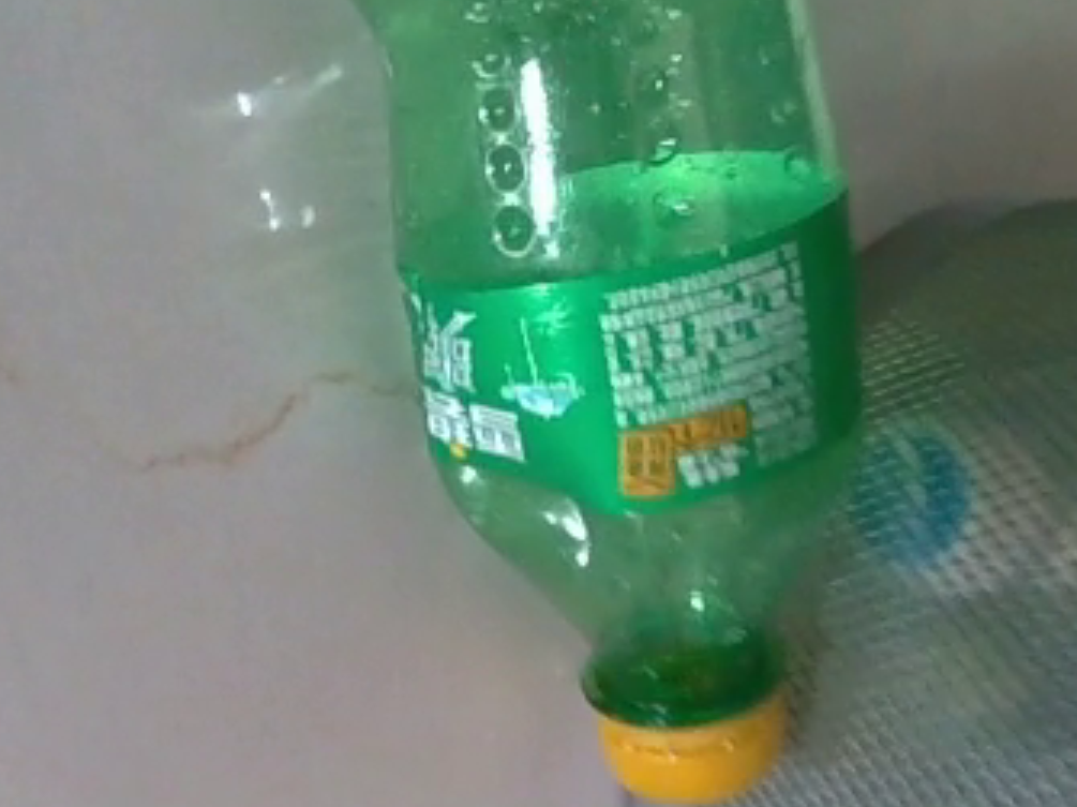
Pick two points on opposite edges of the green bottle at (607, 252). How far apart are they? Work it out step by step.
Real size: about 5.6 cm
Edge pixels: (403, 270), (845, 233)
Size in the image = sqrt((845 - 403)^2 + (270 - 233)^2) = 444 px
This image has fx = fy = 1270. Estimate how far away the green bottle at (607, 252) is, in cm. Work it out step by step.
Depth = focal length * real size / size in the image = 1270 * 5.6 / 444 = 16.0 cm
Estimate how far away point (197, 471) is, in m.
0.176
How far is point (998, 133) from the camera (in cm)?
28.1
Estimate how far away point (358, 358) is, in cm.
18.9
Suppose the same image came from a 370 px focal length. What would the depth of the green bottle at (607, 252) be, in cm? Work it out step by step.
Depth = focal length * real size / size in the image = 370 * 5.6 / 444 = 4.7 cm
